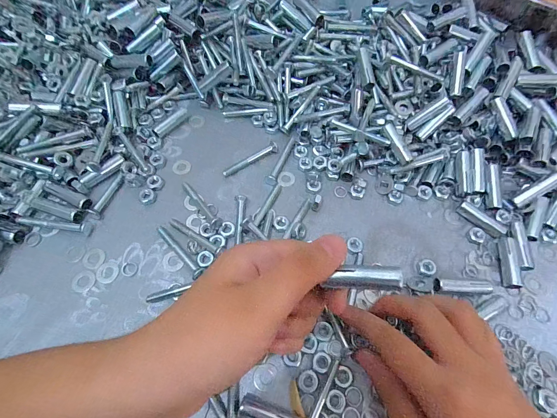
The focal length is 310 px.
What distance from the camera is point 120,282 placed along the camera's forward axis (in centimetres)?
22.8

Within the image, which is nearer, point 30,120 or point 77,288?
point 77,288

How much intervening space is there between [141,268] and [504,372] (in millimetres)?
245

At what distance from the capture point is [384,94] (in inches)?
11.56

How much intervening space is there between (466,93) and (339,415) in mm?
287

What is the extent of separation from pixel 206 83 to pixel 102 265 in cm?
19.5

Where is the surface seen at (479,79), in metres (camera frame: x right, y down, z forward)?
(0.188, -0.120, 0.285)

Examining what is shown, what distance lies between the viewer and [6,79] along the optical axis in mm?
281

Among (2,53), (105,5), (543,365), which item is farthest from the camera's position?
(105,5)

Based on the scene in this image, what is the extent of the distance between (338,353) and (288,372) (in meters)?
0.037

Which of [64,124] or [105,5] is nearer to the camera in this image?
[64,124]

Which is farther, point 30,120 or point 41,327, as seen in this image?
point 30,120

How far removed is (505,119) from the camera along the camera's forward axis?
0.272 metres

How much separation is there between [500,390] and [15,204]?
13.86 inches

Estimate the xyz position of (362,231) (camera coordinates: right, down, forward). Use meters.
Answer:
(0.070, 0.019, 0.256)

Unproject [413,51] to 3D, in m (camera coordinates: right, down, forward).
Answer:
(0.132, -0.154, 0.299)

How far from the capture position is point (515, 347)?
0.214m

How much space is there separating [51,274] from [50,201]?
0.065 meters

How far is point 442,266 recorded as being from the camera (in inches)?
9.55

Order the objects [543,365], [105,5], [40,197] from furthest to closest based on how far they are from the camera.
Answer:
[105,5], [40,197], [543,365]

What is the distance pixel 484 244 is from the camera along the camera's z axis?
253mm

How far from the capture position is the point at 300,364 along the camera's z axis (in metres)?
0.205

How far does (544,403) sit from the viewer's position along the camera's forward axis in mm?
195
